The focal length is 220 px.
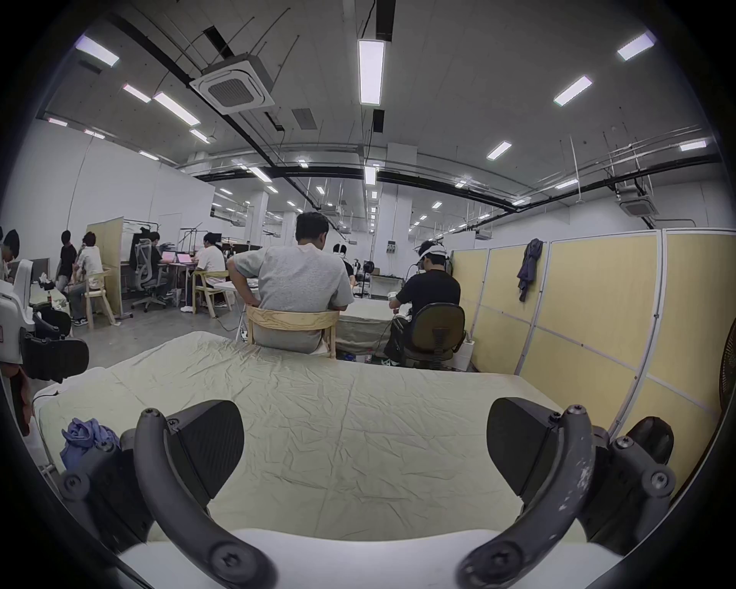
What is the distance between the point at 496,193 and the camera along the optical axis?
6.514 m

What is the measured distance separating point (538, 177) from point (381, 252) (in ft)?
21.439

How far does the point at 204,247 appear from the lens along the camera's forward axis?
278.4cm

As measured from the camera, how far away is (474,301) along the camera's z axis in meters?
2.443

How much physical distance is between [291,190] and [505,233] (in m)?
8.923

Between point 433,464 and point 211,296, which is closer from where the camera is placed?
point 433,464

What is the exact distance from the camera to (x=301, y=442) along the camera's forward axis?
49.6cm

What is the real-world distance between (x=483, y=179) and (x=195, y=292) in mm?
8986

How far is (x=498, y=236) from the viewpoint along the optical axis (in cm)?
830.4

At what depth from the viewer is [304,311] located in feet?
3.479

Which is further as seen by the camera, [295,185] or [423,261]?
[295,185]

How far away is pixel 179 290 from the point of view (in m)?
2.818

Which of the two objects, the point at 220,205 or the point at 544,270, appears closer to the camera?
the point at 544,270

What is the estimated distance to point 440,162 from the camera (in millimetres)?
6516

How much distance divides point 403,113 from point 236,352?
21.366 ft

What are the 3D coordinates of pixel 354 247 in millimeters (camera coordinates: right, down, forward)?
(-496, -1720, 7747)

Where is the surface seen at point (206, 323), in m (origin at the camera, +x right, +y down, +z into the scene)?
(-2.201, 0.381, 2.413)

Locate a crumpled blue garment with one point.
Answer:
(85, 435)
